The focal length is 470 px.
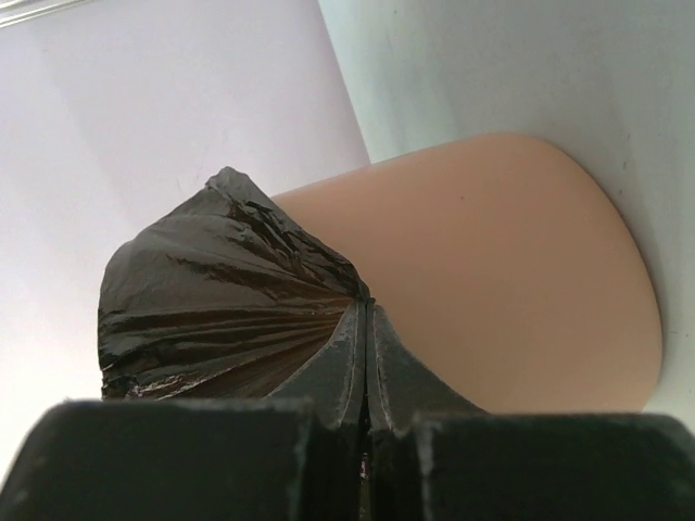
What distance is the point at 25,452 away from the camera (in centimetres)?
3.3

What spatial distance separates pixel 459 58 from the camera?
1.104 feet

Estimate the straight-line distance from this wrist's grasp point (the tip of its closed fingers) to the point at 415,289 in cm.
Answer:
4.6

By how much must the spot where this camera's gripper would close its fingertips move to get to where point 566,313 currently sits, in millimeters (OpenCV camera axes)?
(91, 6, 52)

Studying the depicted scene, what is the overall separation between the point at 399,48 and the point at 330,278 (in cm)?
36.2

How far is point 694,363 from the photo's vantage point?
21.2 cm

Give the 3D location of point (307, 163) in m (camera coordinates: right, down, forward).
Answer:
(-0.072, -0.178, 0.865)

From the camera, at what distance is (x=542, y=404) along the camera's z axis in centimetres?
19.7

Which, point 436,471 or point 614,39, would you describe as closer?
point 436,471

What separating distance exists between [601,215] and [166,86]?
769 mm

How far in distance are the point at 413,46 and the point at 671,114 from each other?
0.288 meters

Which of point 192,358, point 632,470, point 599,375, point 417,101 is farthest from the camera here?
point 417,101

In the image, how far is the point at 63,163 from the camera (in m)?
0.803

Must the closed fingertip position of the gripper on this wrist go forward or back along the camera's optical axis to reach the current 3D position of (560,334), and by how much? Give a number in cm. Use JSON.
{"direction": "forward", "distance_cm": 5.1}

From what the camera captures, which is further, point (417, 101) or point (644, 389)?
point (417, 101)

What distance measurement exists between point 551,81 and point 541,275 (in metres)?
0.111

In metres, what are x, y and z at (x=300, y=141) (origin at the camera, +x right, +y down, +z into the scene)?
(-0.084, -0.215, 0.853)

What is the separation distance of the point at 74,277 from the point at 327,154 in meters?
0.501

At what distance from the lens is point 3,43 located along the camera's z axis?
0.749 metres

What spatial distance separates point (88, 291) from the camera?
86.0cm

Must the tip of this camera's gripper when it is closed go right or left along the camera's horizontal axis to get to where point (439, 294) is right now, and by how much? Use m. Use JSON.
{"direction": "right", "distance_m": 0.032}

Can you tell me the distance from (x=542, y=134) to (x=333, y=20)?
53.8 cm

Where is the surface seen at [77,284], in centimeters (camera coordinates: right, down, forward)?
(-48.0, 4.3, 85.5)

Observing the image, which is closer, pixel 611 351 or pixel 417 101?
pixel 611 351

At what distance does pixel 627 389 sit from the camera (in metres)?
0.219

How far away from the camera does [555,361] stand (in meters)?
0.199

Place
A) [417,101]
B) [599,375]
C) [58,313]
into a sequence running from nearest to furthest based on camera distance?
[599,375], [417,101], [58,313]
